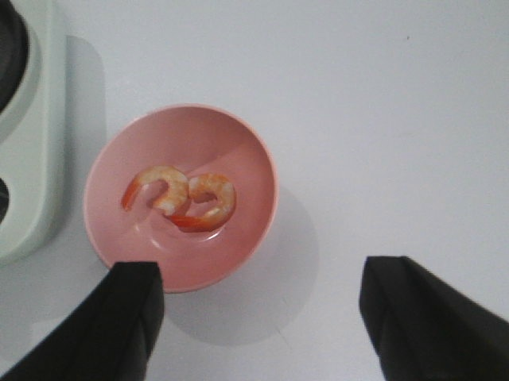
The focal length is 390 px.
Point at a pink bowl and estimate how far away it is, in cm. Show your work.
Position in the image: (199, 139)
Edges: (97, 158), (265, 232)
Apparent size = √((265 - 97)² + (232 - 158)²) = 184 px
Physical size ≈ 12.9 cm
Depth = focal length · physical size / apparent size = 390 · 12.9 / 184 = 27.3 cm
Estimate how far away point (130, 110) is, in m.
0.35
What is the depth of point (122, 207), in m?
0.30
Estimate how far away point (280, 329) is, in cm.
28.9
